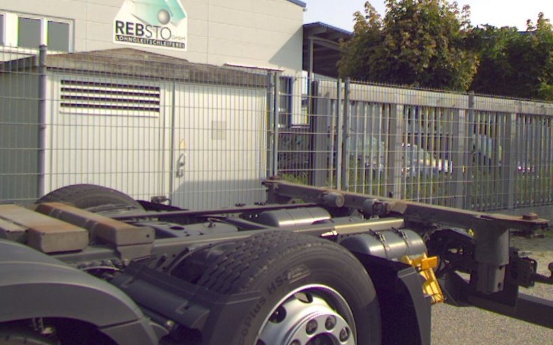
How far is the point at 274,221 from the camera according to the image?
4149mm

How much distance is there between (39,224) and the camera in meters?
3.48

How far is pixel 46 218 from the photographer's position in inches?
115

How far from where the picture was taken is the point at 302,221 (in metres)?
4.21

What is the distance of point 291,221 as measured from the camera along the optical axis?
4.19 metres

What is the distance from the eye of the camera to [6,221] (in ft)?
9.29

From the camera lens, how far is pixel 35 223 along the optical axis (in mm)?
3392

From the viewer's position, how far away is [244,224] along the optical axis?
4.35m
